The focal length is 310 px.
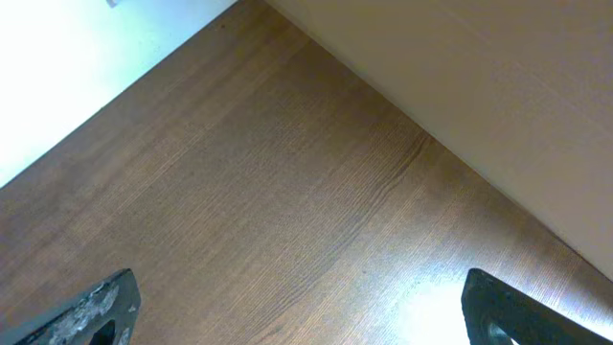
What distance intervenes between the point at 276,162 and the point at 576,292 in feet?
1.60

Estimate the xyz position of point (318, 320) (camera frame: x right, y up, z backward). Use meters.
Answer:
(0.020, -0.202, -0.420)

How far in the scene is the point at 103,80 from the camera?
44.9 centimetres

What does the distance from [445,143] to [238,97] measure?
34.3 cm

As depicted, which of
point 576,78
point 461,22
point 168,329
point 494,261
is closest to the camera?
point 576,78

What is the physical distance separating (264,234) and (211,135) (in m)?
0.17

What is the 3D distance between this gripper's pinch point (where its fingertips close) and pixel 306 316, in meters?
0.36

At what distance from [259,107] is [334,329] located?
0.35 m

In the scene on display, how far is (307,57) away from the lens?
1.758 ft

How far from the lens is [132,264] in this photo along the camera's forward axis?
42.2 cm

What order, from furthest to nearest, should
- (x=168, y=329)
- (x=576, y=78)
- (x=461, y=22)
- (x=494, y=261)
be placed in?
(x=494, y=261) > (x=168, y=329) > (x=461, y=22) > (x=576, y=78)

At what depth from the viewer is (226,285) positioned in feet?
1.39

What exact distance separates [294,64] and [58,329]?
1.686 ft

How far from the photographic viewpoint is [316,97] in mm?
515

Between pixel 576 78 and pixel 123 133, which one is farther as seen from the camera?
pixel 123 133

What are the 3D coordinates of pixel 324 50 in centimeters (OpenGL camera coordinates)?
(3.6, 21.1, -54.2)

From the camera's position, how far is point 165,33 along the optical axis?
478mm

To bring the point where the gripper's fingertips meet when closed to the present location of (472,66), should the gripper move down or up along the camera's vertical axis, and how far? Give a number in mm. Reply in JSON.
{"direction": "up", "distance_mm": 159}

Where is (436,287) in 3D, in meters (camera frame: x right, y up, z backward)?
(0.190, -0.166, -0.443)

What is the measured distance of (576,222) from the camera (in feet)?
1.41

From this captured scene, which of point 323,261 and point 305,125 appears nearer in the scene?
point 323,261

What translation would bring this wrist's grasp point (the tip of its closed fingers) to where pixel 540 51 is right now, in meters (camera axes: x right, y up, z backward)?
(0.232, 0.152, -0.206)

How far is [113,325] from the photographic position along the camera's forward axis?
0.250 feet

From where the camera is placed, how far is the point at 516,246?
0.47 meters

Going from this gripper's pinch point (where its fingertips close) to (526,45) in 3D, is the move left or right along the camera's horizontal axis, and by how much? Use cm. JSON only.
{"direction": "right", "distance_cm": 22.2}

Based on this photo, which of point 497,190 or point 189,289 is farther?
point 497,190

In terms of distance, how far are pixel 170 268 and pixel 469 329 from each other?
0.42 meters
